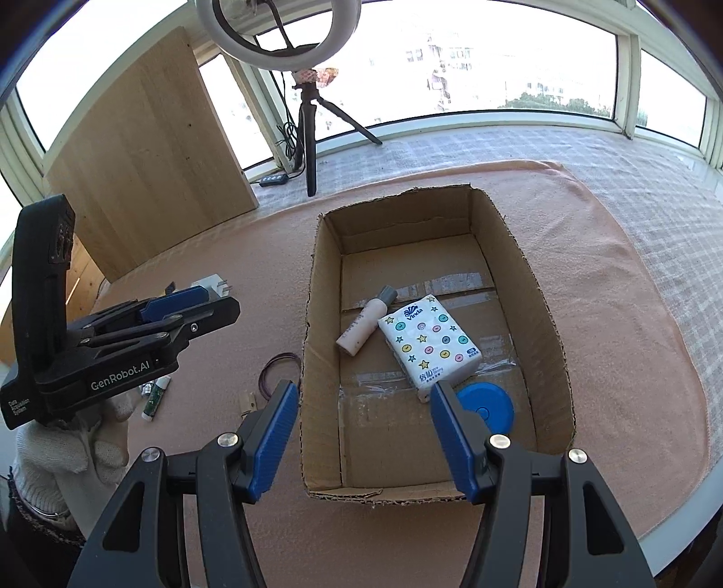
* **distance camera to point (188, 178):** 400 millimetres
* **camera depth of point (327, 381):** 215 millimetres
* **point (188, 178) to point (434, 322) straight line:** 497 millimetres
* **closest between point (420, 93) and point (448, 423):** point (448, 423)
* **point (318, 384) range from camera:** 199 millimetres
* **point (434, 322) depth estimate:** 214 millimetres
